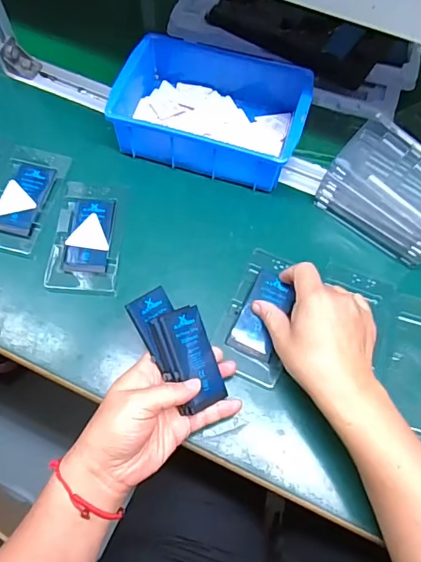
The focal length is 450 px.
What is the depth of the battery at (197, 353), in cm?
39.1
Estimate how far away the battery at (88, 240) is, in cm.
47.6
